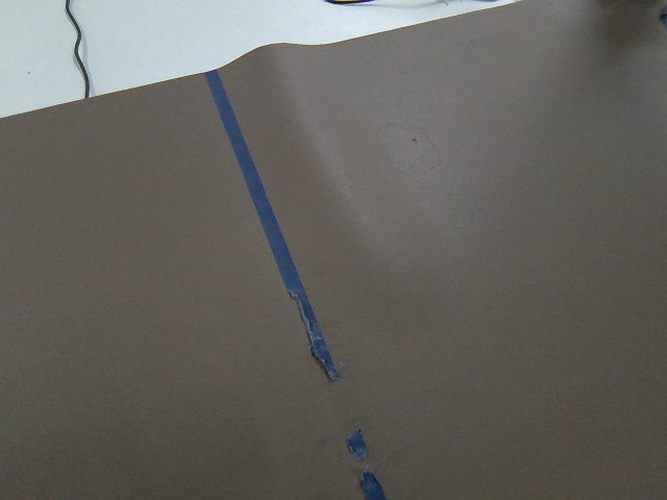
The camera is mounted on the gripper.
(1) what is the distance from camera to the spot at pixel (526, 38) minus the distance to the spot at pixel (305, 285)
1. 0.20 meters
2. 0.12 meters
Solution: 2.
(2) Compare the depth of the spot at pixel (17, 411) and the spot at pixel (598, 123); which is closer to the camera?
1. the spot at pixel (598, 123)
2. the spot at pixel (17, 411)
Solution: 2.
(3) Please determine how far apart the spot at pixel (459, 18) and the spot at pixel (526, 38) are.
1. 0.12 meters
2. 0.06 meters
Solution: 2.
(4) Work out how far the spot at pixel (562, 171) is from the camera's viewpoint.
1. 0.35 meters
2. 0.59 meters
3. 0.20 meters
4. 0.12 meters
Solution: 1.
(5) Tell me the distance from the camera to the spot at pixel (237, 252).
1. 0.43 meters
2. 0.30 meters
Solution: 2.
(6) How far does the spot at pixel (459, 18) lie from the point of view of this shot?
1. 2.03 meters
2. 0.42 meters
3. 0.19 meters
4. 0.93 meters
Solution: 2.
